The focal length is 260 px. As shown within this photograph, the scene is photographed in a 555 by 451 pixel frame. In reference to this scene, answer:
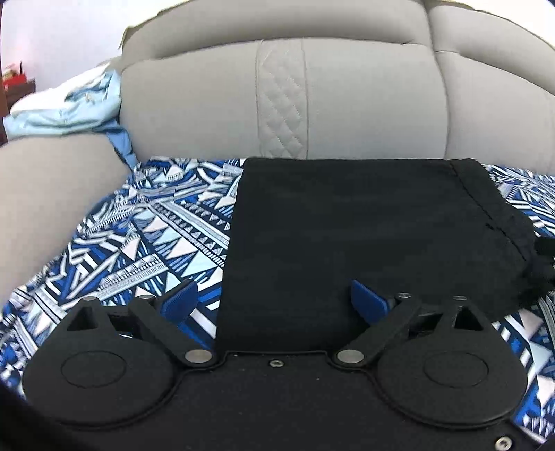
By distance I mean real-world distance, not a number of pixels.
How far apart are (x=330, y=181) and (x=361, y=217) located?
0.217ft

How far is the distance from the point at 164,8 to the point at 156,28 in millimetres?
51

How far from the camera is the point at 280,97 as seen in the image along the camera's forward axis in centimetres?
42.1

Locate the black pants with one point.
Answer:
(364, 236)

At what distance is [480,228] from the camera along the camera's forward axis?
195 mm

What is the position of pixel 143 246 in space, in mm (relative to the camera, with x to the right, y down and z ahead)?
(-142, 30, 252)

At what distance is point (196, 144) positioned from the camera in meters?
0.468

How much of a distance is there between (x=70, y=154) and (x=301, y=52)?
45.9 centimetres

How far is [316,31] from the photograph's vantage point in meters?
0.404

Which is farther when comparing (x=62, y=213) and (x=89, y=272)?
(x=62, y=213)

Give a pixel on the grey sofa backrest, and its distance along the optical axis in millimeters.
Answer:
[347,104], 415 millimeters

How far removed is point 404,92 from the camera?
0.404 metres

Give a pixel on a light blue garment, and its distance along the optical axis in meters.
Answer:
(76, 111), 0.390 meters

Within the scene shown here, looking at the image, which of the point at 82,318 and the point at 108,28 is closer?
the point at 82,318

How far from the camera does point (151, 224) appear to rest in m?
0.295

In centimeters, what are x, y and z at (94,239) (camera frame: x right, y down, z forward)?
(-25.0, 2.8, 29.5)

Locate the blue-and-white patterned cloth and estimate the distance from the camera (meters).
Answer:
(146, 243), 0.258 meters

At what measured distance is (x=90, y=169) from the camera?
373mm

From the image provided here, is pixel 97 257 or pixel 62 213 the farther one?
pixel 62 213

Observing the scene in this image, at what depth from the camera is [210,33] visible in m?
0.413

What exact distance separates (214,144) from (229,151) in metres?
0.034
